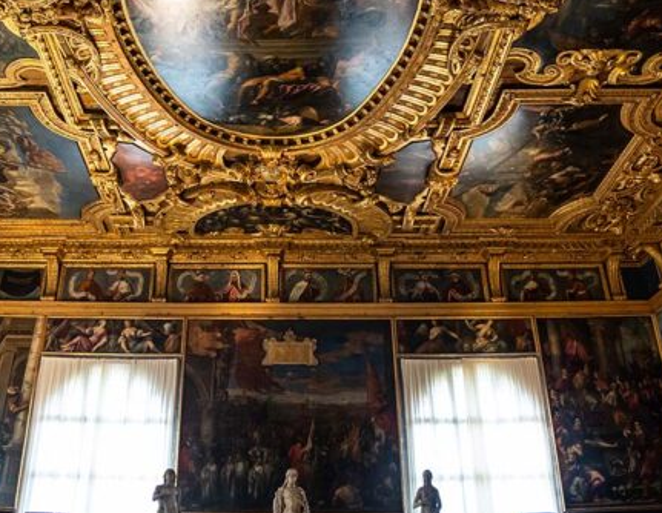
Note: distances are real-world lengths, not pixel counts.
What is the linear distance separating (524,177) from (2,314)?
11.3 metres

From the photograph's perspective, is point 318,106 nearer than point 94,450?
Yes

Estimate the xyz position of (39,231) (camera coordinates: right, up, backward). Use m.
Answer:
(-6.42, 0.56, -16.15)

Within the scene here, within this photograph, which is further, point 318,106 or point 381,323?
point 381,323

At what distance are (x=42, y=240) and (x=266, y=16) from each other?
857cm

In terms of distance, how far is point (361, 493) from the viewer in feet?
48.8

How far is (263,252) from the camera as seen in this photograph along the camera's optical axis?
16660 millimetres

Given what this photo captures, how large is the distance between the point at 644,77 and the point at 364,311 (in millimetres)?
7274

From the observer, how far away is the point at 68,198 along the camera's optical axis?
49.6 ft

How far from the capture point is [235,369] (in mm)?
15708

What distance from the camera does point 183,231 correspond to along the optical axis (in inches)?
642

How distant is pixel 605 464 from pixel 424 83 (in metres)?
8.58

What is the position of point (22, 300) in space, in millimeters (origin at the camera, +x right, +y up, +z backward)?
(-6730, -946, -16082)

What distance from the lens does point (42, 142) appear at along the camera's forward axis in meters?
13.2

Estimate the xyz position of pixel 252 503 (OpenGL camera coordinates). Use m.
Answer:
(-1.52, -4.71, -14.68)

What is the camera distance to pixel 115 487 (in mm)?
14571

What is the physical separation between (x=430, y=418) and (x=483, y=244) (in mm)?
4016

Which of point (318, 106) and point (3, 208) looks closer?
point (318, 106)

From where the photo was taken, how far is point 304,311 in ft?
53.4

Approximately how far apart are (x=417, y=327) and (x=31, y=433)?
8181 millimetres

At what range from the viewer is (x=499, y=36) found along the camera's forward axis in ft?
35.5
